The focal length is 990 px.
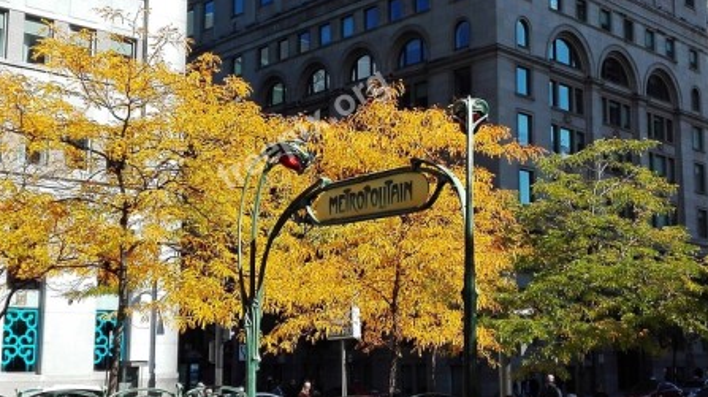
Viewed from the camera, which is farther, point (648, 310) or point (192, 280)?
point (648, 310)

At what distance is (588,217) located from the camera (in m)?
34.7

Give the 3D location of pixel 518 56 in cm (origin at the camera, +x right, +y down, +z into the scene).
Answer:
(962, -833, 5784)

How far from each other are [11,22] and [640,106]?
46.8 metres

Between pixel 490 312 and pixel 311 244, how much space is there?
9.70m

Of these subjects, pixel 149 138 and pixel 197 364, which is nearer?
pixel 149 138

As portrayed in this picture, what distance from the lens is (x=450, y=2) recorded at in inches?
2353

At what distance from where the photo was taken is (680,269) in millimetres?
32777

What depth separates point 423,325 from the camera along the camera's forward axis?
28.3 metres

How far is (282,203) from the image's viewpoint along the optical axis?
25887mm

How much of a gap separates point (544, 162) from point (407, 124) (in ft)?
38.4

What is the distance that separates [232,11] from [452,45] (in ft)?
76.5

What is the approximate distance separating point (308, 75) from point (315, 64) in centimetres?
113

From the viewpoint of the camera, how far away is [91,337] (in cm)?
3303

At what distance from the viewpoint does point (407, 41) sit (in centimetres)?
6281

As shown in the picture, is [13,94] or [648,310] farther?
[648,310]

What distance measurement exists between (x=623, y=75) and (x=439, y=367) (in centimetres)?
2544

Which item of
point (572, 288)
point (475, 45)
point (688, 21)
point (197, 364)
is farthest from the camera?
point (688, 21)

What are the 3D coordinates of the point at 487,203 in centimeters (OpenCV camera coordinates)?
(382, 13, 2846)

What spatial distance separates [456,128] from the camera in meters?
28.4

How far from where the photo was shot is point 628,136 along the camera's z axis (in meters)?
65.4

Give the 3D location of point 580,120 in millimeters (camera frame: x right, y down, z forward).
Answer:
(14324, -4912, 62702)

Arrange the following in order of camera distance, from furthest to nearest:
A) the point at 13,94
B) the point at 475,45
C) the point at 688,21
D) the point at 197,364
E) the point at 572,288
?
the point at 688,21
the point at 475,45
the point at 197,364
the point at 572,288
the point at 13,94
